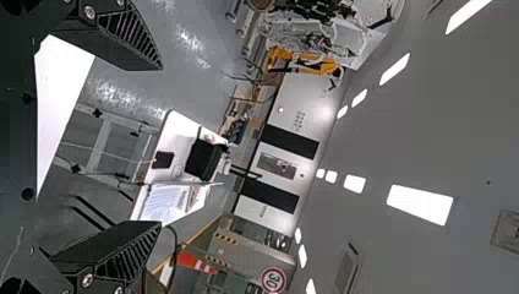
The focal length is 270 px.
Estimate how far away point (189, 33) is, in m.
2.469
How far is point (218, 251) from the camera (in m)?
7.537
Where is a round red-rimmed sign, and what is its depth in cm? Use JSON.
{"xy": [273, 276], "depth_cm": 480.2}
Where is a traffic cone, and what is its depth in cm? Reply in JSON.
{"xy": [187, 260], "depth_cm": 456.1}
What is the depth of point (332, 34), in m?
3.787
